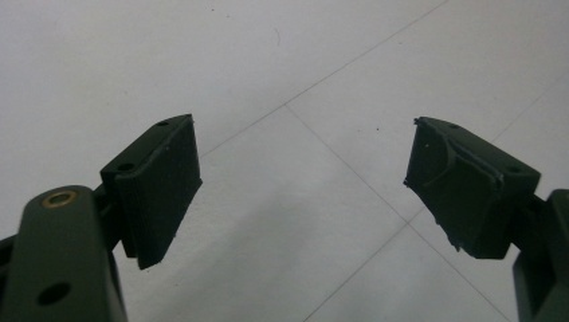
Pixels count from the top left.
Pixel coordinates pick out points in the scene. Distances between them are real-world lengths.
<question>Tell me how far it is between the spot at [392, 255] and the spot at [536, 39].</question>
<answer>About 187 mm.</answer>
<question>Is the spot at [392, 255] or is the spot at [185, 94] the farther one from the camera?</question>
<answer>The spot at [185, 94].</answer>
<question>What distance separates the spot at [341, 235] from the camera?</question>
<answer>About 133 mm.</answer>
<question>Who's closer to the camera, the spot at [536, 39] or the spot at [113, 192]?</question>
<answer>The spot at [113, 192].</answer>
